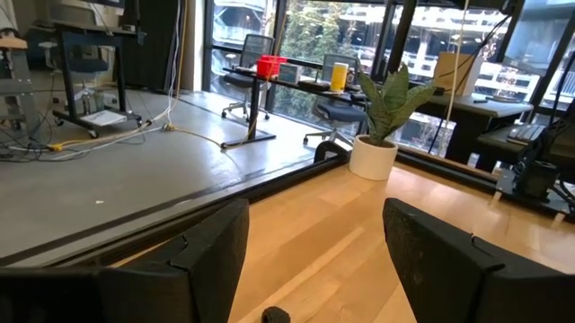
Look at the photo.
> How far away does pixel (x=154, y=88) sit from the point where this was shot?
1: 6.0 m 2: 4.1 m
2
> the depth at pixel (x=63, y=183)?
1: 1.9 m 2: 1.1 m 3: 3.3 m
1
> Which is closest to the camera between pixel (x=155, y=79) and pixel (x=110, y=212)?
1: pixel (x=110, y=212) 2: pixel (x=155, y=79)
1
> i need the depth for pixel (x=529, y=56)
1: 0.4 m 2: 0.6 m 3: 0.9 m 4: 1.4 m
3
